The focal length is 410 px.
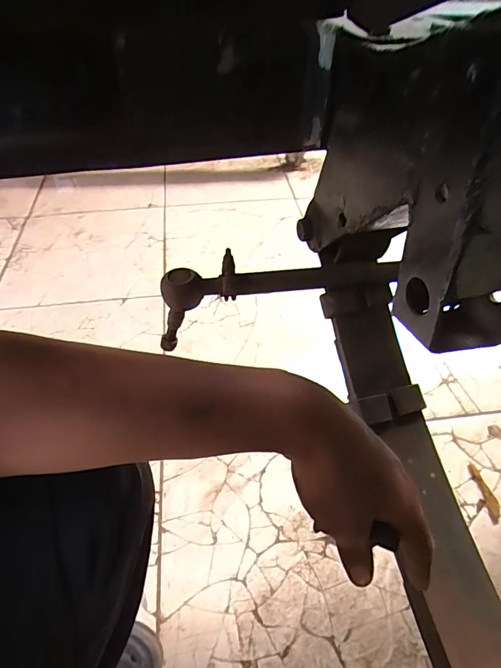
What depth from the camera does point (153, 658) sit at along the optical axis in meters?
0.483

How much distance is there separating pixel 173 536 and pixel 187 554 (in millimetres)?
34

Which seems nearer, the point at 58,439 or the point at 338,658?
the point at 58,439

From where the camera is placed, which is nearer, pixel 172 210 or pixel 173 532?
pixel 173 532

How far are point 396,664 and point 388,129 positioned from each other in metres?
0.601

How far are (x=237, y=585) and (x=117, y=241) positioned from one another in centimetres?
81.4

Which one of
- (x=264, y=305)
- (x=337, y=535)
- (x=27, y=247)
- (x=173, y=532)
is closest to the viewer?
(x=337, y=535)

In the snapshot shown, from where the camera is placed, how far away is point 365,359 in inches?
15.90

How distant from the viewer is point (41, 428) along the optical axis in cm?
20.2

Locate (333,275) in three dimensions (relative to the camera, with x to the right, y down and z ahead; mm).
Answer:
(81, -57, 398)

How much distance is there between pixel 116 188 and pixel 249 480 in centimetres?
91.5

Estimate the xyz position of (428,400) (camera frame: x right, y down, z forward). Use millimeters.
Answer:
(321, 120, 733)

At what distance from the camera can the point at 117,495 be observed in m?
0.252

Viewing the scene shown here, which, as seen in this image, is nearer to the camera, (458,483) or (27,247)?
(458,483)

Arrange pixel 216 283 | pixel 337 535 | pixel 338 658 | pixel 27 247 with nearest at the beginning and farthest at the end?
pixel 337 535
pixel 216 283
pixel 338 658
pixel 27 247

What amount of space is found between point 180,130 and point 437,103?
0.608ft

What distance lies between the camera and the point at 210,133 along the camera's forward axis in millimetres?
321

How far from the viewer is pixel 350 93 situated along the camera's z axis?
11.36 inches

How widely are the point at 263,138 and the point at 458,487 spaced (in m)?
0.599

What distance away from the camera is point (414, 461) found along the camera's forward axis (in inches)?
14.82

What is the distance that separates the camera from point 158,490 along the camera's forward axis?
2.131 feet

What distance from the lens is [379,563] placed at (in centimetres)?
57.8

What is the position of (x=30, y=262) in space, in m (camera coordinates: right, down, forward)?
(-0.542, -0.175, 1.003)
